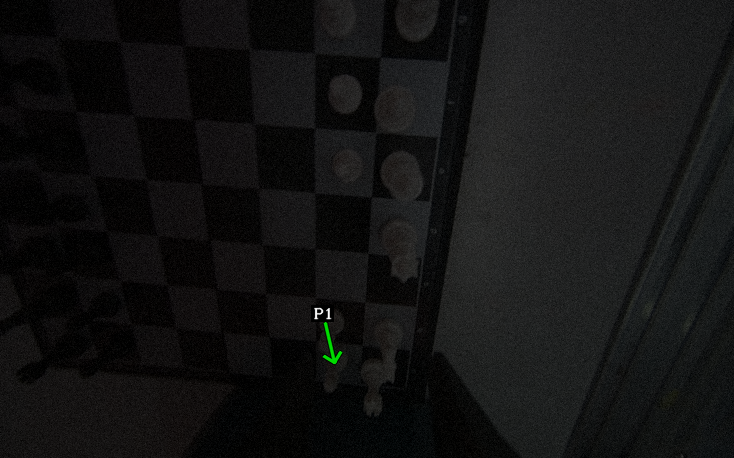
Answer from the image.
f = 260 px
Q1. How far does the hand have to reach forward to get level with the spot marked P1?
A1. 0.050 m

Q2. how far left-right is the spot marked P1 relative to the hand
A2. 0.020 m to the left

